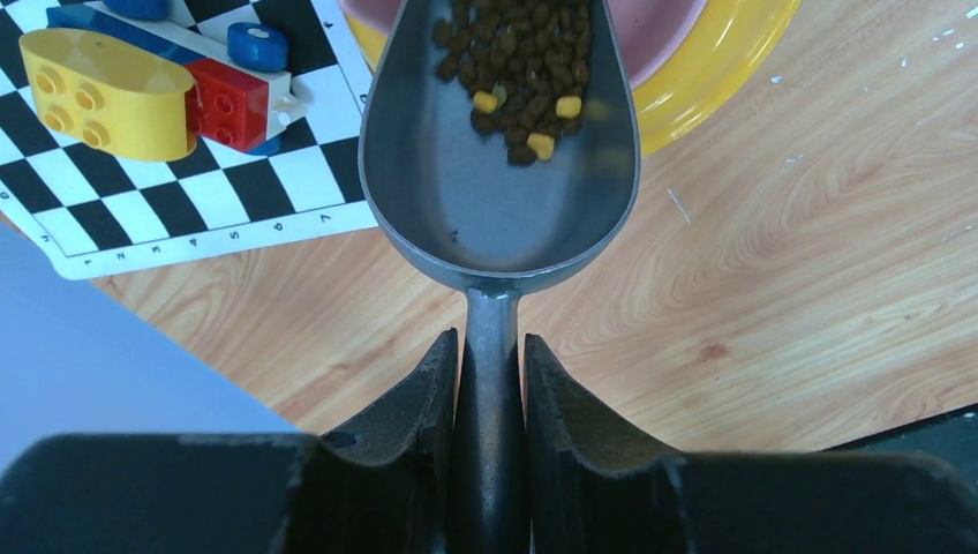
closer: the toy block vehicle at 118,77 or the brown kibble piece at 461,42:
The brown kibble piece
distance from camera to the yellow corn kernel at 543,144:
0.168 meters
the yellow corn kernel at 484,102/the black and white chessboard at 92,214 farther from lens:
The black and white chessboard
